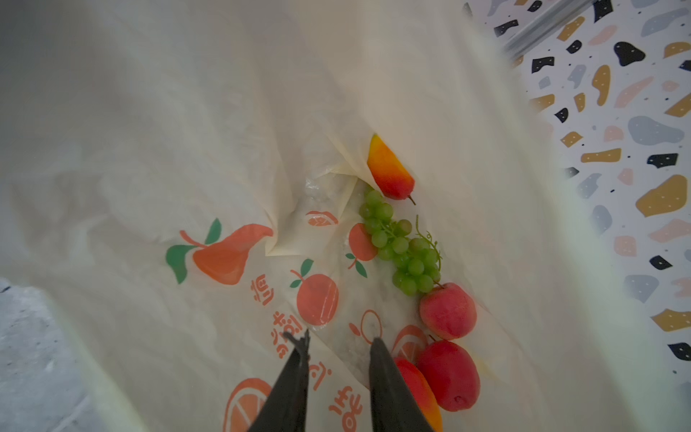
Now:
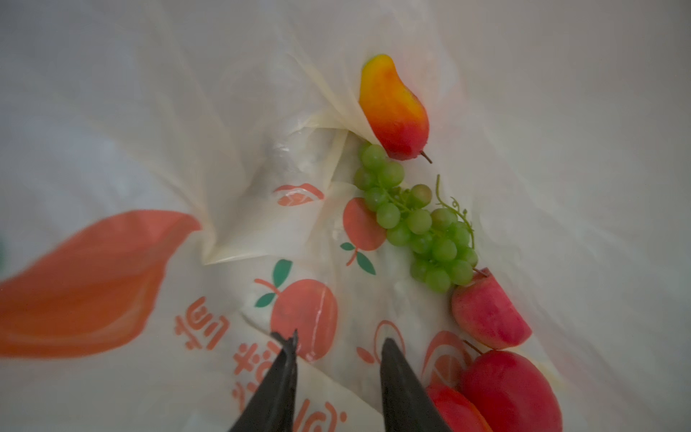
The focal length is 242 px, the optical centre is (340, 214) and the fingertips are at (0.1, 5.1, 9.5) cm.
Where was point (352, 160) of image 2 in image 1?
[359, 196]
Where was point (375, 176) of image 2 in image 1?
[374, 211]
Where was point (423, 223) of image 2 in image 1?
[402, 246]
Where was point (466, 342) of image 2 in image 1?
[427, 334]
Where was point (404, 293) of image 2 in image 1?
[385, 293]
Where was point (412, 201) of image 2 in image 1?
[398, 230]
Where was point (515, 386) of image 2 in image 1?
[453, 366]
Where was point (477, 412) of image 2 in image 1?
[424, 379]
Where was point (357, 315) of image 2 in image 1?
[351, 302]
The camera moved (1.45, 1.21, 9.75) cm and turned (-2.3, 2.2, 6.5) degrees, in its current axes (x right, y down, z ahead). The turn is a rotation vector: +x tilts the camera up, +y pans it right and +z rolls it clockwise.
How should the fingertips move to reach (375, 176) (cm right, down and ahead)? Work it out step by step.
Match in image 1: (374, 211)
Lens distortion: small, but non-square pixels can throw off triangulation
Depth ≈ 20.3 cm
Right of the camera ≈ 3.0 cm
Down from the camera ≈ -3.0 cm
From the fingertips = (right, down, depth) − fingertips = (3.0, -3.0, 20.3) − (0.1, 5.1, 9.5) = (2.9, -8.1, 10.8) cm
Between the fingers? no
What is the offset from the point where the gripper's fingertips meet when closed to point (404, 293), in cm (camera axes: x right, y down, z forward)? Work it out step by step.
Match in image 1: (385, 293)
Lens distortion: small, but non-square pixels can throw off triangulation
Depth ≈ 19.8 cm
Right of the camera ≈ 5.3 cm
Down from the camera ≈ 6.0 cm
From the fingertips = (right, down, depth) − fingertips = (5.3, 6.0, 19.8) − (0.1, 5.1, 9.5) = (5.2, 0.9, 10.3) cm
Between the fingers? no
